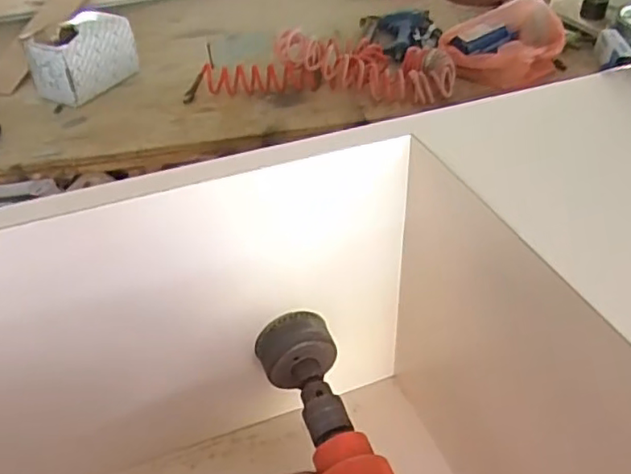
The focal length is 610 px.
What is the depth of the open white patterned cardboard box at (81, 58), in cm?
125.0
